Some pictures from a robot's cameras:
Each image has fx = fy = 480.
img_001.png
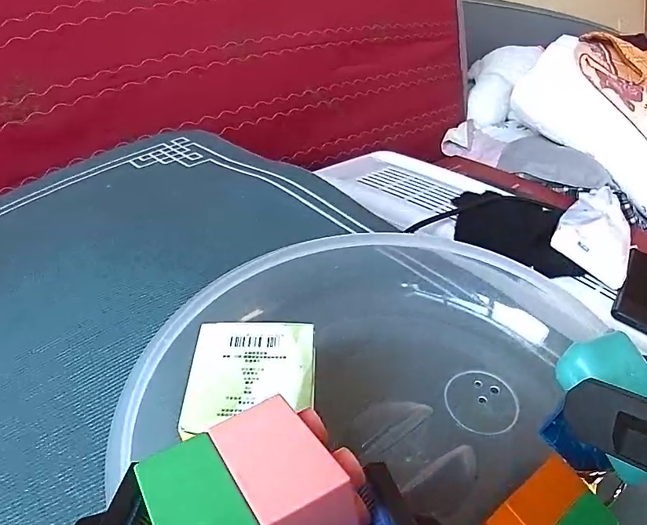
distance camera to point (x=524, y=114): 101.4cm
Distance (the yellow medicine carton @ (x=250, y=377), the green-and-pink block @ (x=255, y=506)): 8.3cm
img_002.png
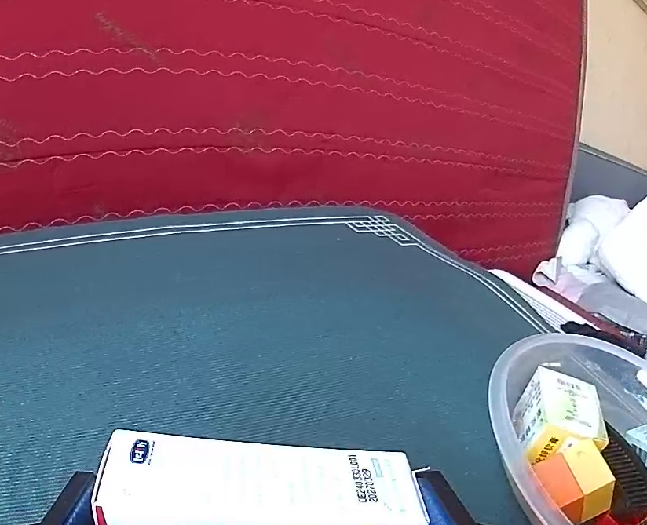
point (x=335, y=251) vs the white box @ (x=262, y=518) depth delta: 41.0cm
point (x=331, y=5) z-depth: 61.7cm
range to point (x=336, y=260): 47.2cm
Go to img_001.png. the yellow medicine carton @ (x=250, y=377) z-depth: 15.9cm
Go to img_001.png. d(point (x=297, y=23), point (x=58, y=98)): 38.6cm
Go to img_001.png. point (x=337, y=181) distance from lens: 68.1cm
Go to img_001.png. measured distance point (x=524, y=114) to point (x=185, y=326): 104.4cm
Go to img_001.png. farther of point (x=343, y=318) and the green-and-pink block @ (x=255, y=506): point (x=343, y=318)
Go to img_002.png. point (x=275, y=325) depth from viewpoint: 34.3cm
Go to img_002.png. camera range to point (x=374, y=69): 69.1cm
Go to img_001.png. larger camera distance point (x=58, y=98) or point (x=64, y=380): point (x=58, y=98)
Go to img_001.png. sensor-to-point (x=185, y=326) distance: 19.7cm
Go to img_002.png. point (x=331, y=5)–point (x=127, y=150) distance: 34.9cm
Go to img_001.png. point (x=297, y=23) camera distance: 70.1cm
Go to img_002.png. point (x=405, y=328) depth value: 37.7cm
